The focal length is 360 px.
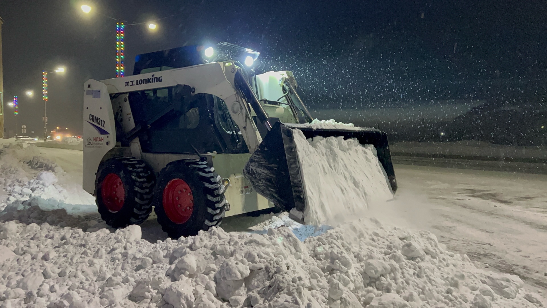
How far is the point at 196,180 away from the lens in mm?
4957

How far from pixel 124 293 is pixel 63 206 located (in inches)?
198

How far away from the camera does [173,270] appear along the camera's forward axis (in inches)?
132

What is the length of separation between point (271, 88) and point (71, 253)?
438 cm

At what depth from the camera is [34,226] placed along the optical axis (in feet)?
16.4

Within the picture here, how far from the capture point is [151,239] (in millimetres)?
5453

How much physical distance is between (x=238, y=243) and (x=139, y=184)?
2.72 metres

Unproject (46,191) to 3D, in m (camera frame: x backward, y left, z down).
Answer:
(-8.07, 5.02, 0.84)

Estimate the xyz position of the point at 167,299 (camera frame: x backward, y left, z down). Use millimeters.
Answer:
(-2973, 866, 1189)

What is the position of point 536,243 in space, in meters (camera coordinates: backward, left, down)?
(-5.62, -4.06, 1.39)

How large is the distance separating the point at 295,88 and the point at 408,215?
3131mm

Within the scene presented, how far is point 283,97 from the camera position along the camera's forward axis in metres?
6.99

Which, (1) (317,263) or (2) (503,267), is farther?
(2) (503,267)

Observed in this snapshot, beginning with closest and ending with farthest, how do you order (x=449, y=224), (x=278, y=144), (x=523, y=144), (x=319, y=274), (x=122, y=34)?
(x=319, y=274) < (x=278, y=144) < (x=449, y=224) < (x=122, y=34) < (x=523, y=144)

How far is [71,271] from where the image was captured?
139 inches

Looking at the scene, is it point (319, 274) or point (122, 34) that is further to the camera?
point (122, 34)

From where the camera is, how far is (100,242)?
4.41 metres

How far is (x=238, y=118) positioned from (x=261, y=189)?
40.8 inches

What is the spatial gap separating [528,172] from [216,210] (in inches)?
621

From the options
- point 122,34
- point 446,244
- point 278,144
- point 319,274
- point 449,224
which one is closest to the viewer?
point 319,274

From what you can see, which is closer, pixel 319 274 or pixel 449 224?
pixel 319 274

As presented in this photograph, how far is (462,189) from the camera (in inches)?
434

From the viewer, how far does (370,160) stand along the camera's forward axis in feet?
19.2
